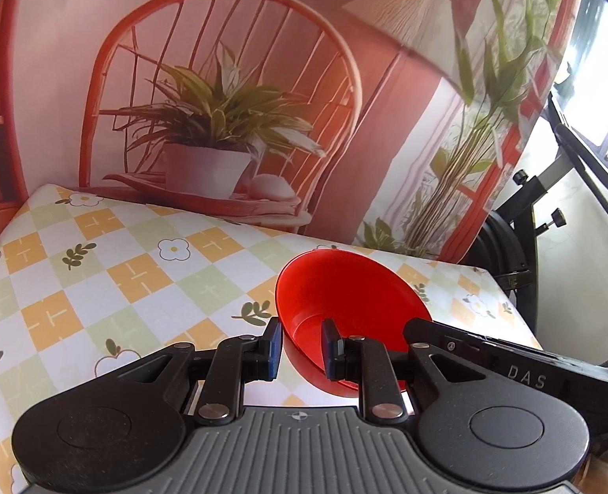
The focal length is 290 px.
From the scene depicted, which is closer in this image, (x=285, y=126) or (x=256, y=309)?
(x=256, y=309)

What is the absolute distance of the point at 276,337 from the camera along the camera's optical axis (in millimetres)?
119

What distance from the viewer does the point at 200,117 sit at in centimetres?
37.7

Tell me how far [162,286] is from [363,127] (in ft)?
1.29

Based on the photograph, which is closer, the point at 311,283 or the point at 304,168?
the point at 311,283

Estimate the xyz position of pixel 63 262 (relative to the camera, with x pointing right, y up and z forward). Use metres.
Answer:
(-0.269, -0.016, 0.248)

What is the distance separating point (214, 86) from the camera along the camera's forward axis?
13.57 inches

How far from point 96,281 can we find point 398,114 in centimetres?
51.0

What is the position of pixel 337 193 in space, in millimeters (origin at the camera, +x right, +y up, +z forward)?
(65, 104, 562)

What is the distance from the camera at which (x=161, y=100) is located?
33.2cm

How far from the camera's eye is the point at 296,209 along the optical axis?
557mm

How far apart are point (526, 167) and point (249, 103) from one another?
89.6 centimetres

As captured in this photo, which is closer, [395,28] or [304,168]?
[395,28]

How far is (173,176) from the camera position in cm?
43.1

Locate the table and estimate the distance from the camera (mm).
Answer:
[109, 279], 264 mm

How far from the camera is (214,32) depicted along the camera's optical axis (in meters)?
0.28

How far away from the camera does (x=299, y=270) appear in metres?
0.20

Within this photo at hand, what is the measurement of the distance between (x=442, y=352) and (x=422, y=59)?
18.78 inches
